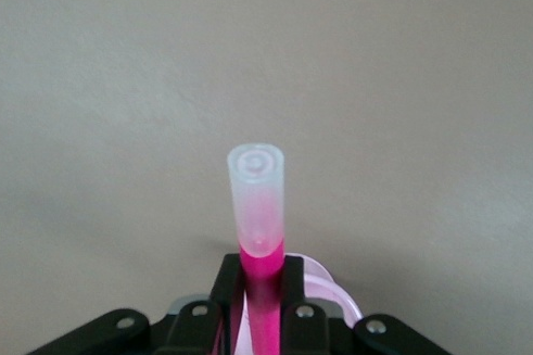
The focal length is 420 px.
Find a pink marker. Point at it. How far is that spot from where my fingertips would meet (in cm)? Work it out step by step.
Where the fingertips would meet: pixel (262, 299), depth: about 16.4 cm
Pink marker: pixel (255, 165), depth: about 11.6 cm
Ahead = object depth - fingertip depth = 11.6 - 16.4 = -4.8 cm
Right of the fingertips: about 0.1 cm
Down from the fingertips: about -5.5 cm
Total distance = sqrt(ahead^2 + right^2 + down^2) = sqrt((-4.8)^2 + 0.1^2 + (-5.5)^2) = 7.3 cm
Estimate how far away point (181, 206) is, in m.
0.362
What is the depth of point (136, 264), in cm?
35.5
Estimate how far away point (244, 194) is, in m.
0.119
